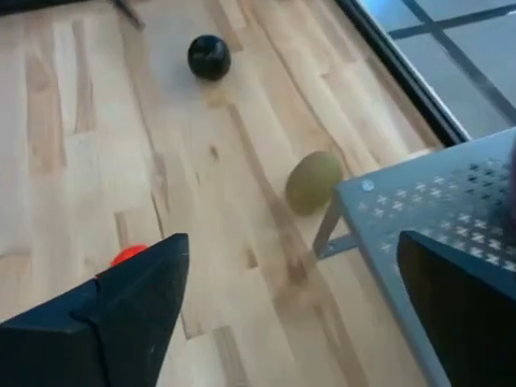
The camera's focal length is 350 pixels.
If arms enter from the left and right edges of the photo and the nearer arm always does the grasp, should the left arm take the perforated metal stand at <443, 232>? -> no
If this image were projected onto a thin translucent screen, which side of the dark plum would the kiwi seem to be on, left or right, to someone standing behind the screen? -> left
If I tell a helper to swap the kiwi with the dark plum, in which direction would they carry the dark plum across the image, left or right? -> right
